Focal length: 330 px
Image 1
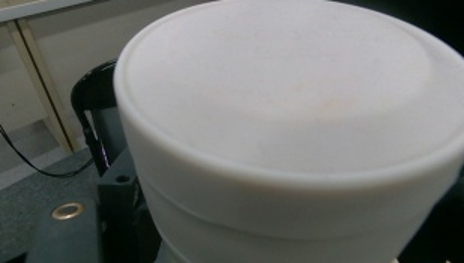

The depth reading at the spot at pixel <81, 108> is 85.0 cm.
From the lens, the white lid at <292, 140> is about 4.8 cm away.
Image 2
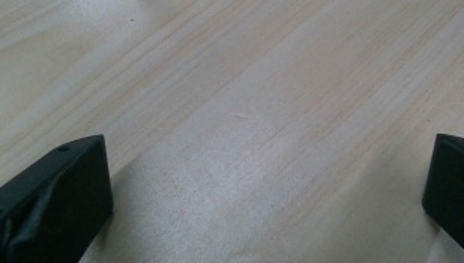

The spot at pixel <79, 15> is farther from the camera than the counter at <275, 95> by 2.7 cm.
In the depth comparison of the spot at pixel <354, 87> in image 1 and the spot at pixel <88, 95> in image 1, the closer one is the spot at pixel <354, 87> in image 1.
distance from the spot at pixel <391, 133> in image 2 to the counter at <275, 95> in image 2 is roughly 5.1 cm
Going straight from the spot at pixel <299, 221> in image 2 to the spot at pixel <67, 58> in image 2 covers 13.1 cm.
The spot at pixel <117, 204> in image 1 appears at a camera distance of 7.7 cm.
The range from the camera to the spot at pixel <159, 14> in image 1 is 157.5 cm.
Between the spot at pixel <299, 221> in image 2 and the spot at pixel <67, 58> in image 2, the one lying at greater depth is the spot at pixel <67, 58> in image 2.
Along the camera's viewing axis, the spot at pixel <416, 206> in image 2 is 12.2 cm out.
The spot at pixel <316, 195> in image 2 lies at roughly 12.5 cm from the camera.
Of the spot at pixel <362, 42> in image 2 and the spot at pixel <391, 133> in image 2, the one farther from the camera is the spot at pixel <362, 42> in image 2.
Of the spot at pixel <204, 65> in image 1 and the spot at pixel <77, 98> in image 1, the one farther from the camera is the spot at pixel <77, 98> in image 1.
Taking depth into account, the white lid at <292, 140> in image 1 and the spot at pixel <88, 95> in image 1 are 84.6 cm apart.
